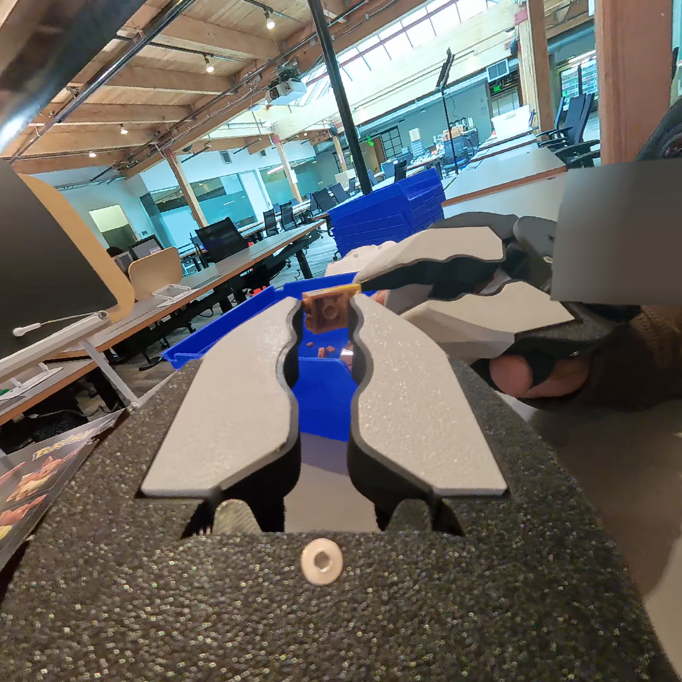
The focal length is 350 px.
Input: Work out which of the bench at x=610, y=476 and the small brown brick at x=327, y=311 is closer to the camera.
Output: the small brown brick
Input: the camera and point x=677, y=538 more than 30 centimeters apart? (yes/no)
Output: no
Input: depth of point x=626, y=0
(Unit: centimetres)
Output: 115.4 centimeters
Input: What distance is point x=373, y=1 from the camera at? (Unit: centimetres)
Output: 476.9 centimeters
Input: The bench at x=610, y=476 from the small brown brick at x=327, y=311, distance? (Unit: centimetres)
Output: 21.8 centimeters
